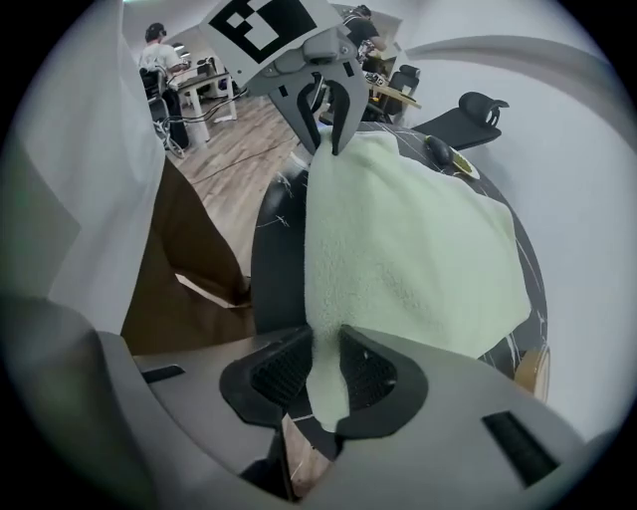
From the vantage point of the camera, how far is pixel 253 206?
1.023 m

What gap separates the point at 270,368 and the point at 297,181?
0.597ft

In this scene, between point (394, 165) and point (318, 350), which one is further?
point (394, 165)

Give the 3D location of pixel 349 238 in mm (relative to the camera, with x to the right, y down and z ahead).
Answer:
(22, -13, 134)

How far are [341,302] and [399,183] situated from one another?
6.17 inches

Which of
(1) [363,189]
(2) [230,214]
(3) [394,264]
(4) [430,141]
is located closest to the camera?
(3) [394,264]

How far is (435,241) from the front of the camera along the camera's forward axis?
146 mm

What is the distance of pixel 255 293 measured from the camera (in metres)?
0.114

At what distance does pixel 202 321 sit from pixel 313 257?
0.225 m

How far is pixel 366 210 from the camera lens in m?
0.146

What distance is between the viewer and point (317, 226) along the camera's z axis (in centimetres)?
13.5

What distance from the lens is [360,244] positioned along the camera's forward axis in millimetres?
133

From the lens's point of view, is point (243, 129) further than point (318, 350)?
Yes

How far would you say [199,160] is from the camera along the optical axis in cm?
122.2

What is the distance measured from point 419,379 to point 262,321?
0.107 meters

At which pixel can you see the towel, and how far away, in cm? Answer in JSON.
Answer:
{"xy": [408, 249], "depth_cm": 13.8}

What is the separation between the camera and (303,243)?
0.139m

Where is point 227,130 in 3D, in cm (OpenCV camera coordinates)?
(-136.1, -170.7, 153.3)
